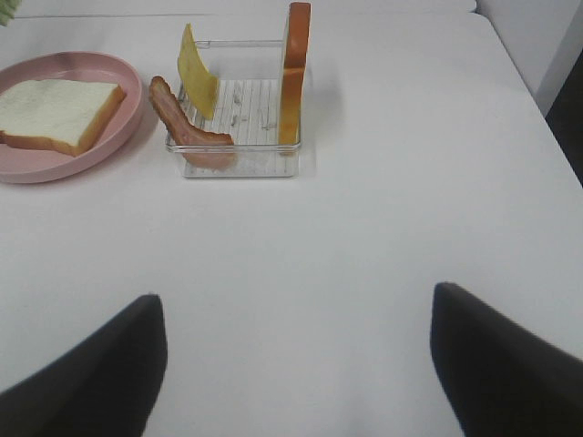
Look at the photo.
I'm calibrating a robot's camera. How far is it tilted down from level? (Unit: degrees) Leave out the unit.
52
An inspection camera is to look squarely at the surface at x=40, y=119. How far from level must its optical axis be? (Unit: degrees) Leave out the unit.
89
